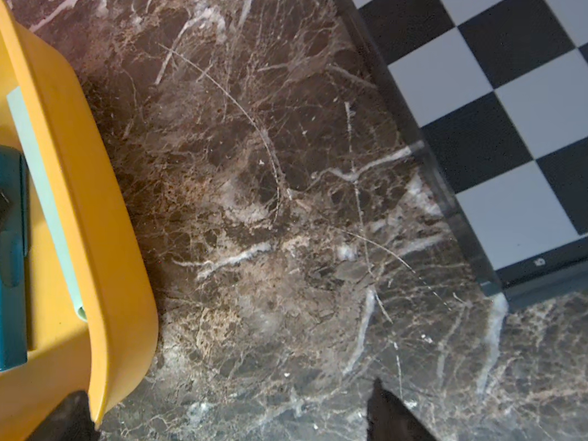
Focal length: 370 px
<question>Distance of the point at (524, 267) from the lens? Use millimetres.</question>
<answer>150</answer>
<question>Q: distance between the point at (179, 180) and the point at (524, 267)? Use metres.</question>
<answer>0.168</answer>
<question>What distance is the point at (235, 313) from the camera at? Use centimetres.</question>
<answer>20.8</answer>
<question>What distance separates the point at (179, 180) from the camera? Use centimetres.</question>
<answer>21.7</answer>
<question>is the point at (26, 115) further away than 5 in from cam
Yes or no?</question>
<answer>Yes.</answer>
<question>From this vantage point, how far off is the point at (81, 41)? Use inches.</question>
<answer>9.3</answer>
